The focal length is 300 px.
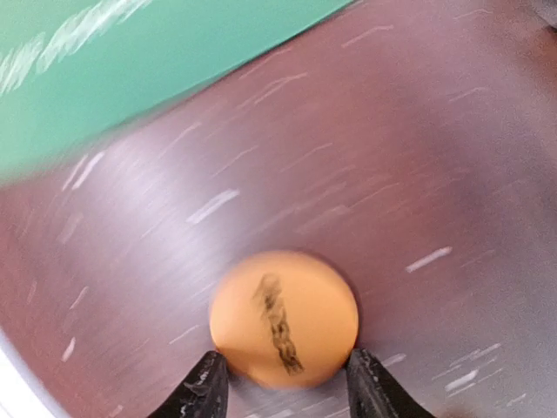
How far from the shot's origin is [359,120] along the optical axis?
8.4 cm

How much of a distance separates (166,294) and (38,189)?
0.071 meters

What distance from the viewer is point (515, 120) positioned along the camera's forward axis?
8.1 cm

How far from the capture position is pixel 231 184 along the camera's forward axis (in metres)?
0.088

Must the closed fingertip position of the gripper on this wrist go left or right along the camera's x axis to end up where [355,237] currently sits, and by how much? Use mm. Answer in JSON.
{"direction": "right", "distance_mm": 21}

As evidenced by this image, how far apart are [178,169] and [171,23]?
5.0cm

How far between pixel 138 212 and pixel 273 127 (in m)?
0.052

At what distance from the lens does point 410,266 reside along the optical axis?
8.8 centimetres

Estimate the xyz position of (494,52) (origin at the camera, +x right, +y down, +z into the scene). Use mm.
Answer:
(77, -56, 78)

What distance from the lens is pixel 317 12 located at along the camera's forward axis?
7.9cm

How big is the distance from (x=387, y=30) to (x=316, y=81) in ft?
0.102

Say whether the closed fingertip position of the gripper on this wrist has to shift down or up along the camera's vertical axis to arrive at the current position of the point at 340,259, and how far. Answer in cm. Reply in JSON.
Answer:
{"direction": "up", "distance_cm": 3.8}

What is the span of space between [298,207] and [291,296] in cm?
2.7

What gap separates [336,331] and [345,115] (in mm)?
67

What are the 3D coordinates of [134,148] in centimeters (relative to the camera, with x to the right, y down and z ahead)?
(-4.9, -1.9, 8.9)

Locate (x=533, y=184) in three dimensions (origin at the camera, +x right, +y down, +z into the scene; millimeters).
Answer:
(94, -8, 83)

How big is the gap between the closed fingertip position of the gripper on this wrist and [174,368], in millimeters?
44

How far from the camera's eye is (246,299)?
3.49 inches

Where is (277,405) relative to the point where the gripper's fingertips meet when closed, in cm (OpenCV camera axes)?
(-0.4, 2.2, 0.5)

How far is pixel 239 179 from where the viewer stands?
0.289 feet

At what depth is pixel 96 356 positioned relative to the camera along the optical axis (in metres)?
0.099

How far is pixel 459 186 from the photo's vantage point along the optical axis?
0.278 ft
